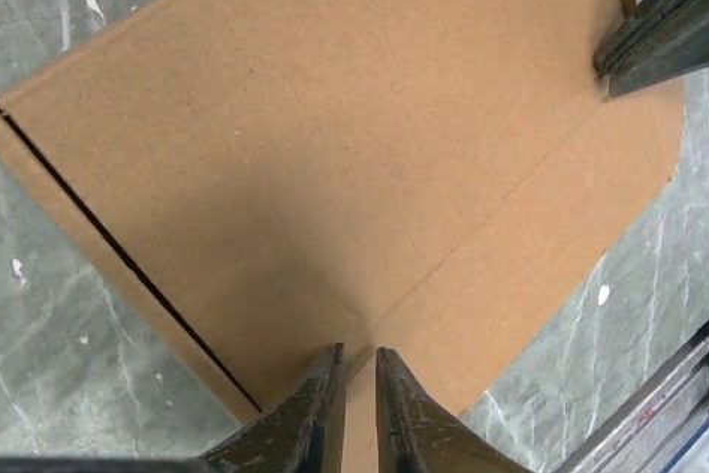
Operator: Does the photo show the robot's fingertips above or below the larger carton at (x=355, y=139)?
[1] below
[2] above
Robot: 1
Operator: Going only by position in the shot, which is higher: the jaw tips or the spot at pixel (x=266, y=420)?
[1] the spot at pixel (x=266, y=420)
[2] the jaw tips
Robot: 2
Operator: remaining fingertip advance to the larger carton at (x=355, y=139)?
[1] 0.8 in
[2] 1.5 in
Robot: 2
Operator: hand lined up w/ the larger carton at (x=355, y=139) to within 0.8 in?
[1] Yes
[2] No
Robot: 2
